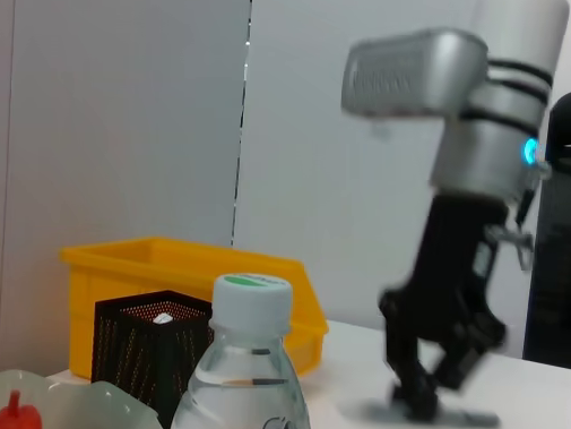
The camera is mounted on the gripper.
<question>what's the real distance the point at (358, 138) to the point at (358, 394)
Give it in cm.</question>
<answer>37.7 cm</answer>
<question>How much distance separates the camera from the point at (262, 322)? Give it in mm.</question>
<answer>263 mm</answer>
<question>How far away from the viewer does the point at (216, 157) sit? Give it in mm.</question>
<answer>921 mm</answer>
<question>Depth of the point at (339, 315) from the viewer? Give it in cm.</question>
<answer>95.1 cm</answer>
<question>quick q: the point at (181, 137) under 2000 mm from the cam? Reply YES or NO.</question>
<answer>YES</answer>
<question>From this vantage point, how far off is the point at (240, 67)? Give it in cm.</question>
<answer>94.7 cm</answer>
